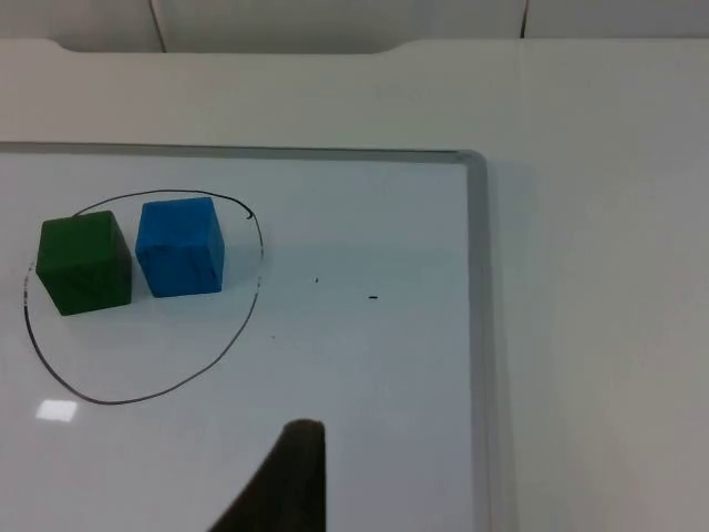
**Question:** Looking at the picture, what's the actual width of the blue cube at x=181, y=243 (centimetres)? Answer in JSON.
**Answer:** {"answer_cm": 6.4}

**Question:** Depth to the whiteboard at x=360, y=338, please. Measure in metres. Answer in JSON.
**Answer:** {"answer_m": 0.456}

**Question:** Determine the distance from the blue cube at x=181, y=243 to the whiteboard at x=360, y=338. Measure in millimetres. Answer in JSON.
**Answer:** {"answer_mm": 136}

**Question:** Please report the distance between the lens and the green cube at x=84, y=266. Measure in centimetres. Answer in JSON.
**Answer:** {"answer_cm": 44.7}

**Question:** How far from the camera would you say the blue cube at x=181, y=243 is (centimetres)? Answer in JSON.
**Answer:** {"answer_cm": 45.2}

